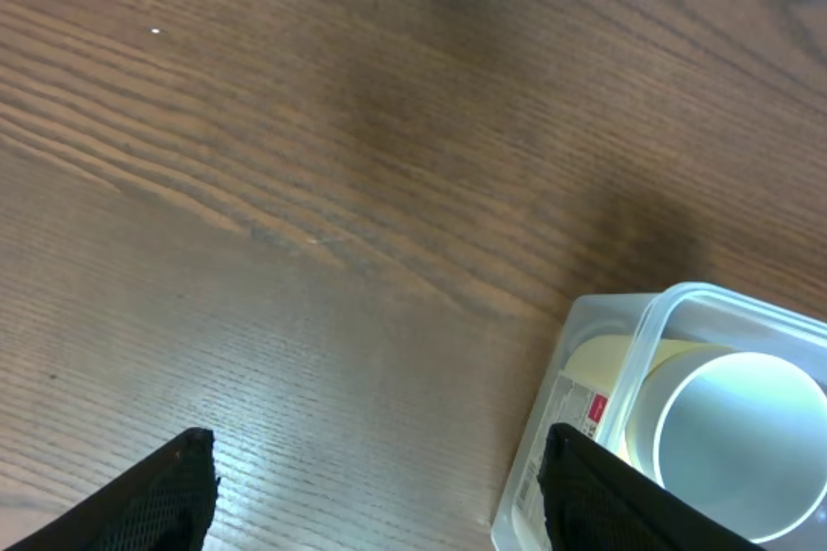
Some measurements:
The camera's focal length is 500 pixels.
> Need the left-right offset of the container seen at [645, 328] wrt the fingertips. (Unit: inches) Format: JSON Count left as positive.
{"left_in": -4.6}
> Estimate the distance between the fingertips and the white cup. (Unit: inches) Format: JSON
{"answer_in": 8.9}
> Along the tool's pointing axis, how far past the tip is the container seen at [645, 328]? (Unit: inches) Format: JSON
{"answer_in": 4.2}
